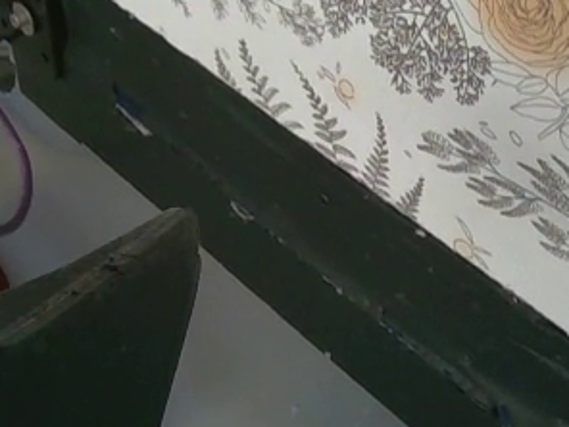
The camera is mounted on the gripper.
Query: Range to point 375,81, in centimeters? Number only.
Result: 26.5
Query: What is the distance between the camera and point 560,391, in centimeters? Number only.
Result: 27.8
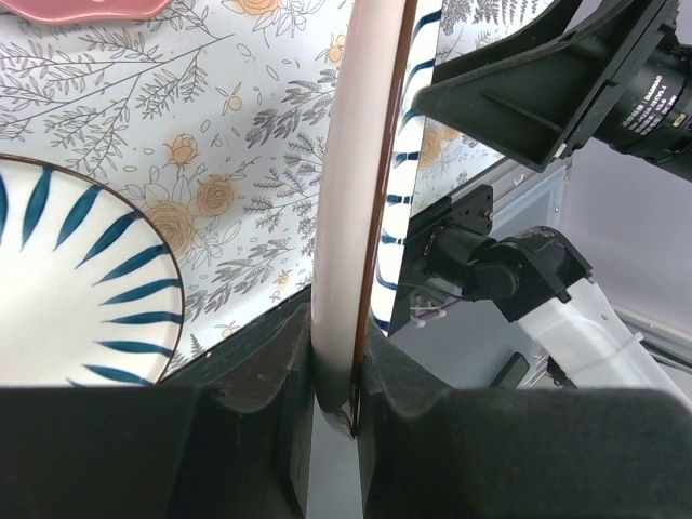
Query: Range to point 109,187, in centimeters? Number only.
Result: 23.6
Query: What is the distance between the camera and point 295,106, in centimeters? Number only.
Result: 31.2
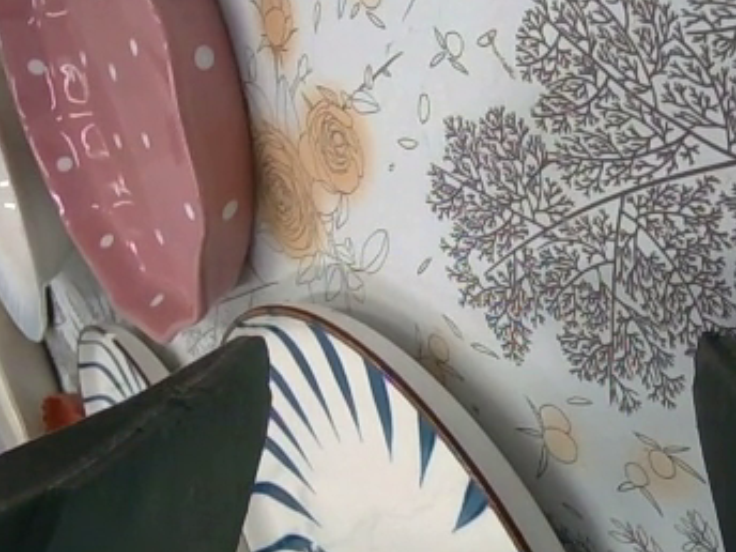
Query: Range to point 420,123, in centimeters? Number only.
Result: 19.5
Query: What is the distance between the camera and point 347,499, in centimeters? Number only.
Result: 28.7
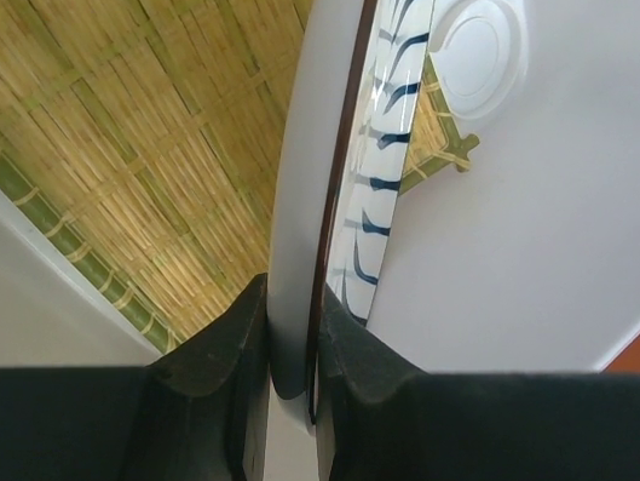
Query: Range to point 111,27, in centimeters? Number only.
Result: 17.3
Query: What is the distance between the camera and point 575,38, in centimeters? Number only.
Result: 28.0
